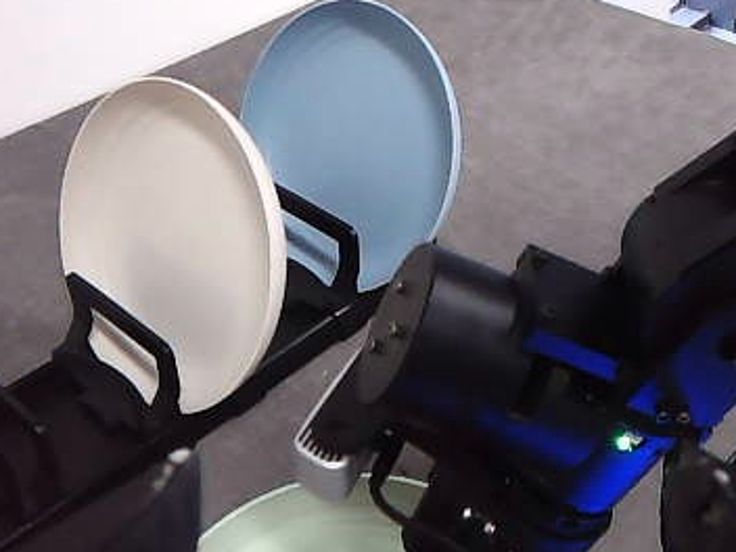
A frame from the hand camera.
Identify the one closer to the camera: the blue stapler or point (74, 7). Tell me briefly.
This image doesn't seem to have a blue stapler in it.

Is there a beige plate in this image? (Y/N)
Y.

